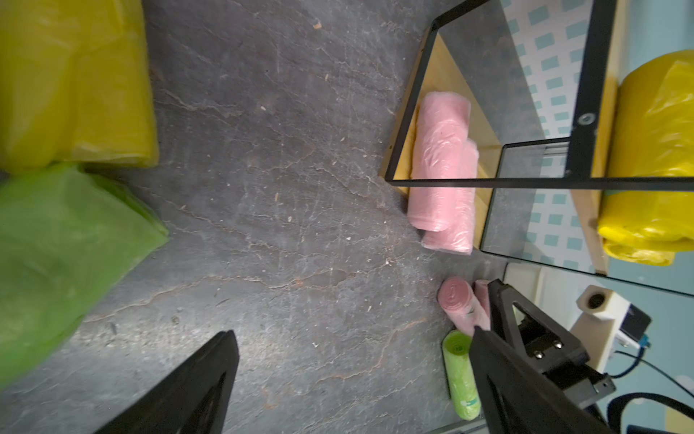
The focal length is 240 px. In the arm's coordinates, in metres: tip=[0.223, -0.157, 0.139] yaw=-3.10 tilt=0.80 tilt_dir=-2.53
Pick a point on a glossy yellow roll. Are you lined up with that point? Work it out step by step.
Glossy yellow roll: pixel (76, 91)
Going straight down, the gripper lands at: (244, 269)
Gap right in the image ≈ -0.078 m
Gap up in the image ≈ 0.095 m
Image right, in the arm's axes = (cos(yaw), sin(yaw)) = (cos(-3.10), sin(-3.10)) = (-0.999, -0.042)
Image up, in the arm's axes = (-sin(yaw), cos(yaw)) = (0.042, -0.999)
Move = gap right × image right + gap up × image up = -0.078 × (-0.999, -0.042) + 0.095 × (0.042, -0.999) = (0.082, -0.092) m
Goal = tip + move = (0.223, -0.157) + (0.082, -0.092) = (0.305, -0.249) m
Distance to move = √(0.082² + (-0.092)²) = 0.123 m
Lined up (within 0.02 m)? 0.123 ≥ 0.02, so no
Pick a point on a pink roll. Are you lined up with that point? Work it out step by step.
Pink roll: pixel (459, 302)
Going straight down, the gripper lands at: (244, 269)
Gap right in the image ≈ 0.288 m
Gap up in the image ≈ -0.095 m
Image right, in the arm's axes = (cos(yaw), sin(yaw)) = (cos(-3.10), sin(-3.10)) = (-0.999, -0.042)
Image up, in the arm's axes = (-sin(yaw), cos(yaw)) = (0.042, -0.999)
Move = gap right × image right + gap up × image up = 0.288 × (-0.999, -0.042) + (-0.095) × (0.042, -0.999) = (-0.292, 0.083) m
Goal = tip + move = (0.223, -0.157) + (-0.292, 0.083) = (-0.069, -0.074) m
Distance to move = √((-0.292)² + 0.083²) = 0.304 m
Lined up (within 0.02 m)? 0.304 ≥ 0.02, so no
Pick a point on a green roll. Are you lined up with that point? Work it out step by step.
Green roll: pixel (456, 342)
Going straight down, the gripper lands at: (244, 269)
Gap right in the image ≈ 0.328 m
Gap up in the image ≈ -0.179 m
Image right, in the arm's axes = (cos(yaw), sin(yaw)) = (cos(-3.10), sin(-3.10)) = (-0.999, -0.042)
Image up, in the arm's axes = (-sin(yaw), cos(yaw)) = (0.042, -0.999)
Move = gap right × image right + gap up × image up = 0.328 × (-0.999, -0.042) + (-0.179) × (0.042, -0.999) = (-0.335, 0.165) m
Goal = tip + move = (0.223, -0.157) + (-0.335, 0.165) = (-0.112, 0.008) m
Distance to move = √((-0.335)² + 0.165²) = 0.373 m
Lined up (within 0.02 m)? 0.373 ≥ 0.02, so no
